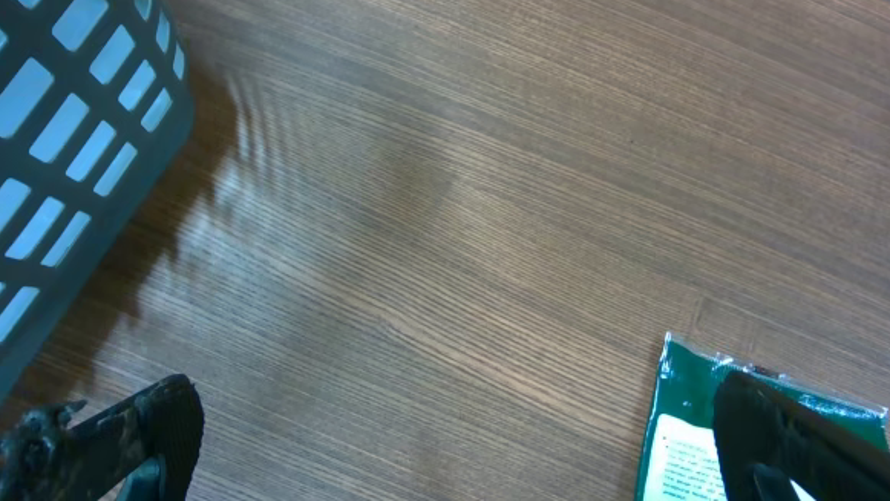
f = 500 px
If I pad the canvas so the basket seen at (80, 97) ends up centred, which side needs no padding, left or right? Answer in JSON. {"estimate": "right"}
With the camera turning leftward, would whatever is at the centre of the current view leave the shot earlier or later than the basket seen at (80, 97)? Answer in JSON. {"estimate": "earlier"}
Suppose a fan blew on the green packet seen at (679, 477) from the side that faces the centre of the picture. Which way would it get pushed, right or left? Answer in JSON. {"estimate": "right"}
With the least rotation, the arm should get the green packet seen at (679, 477) off the edge of the image. Should the camera yaw left or right? Answer in JSON. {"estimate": "left"}
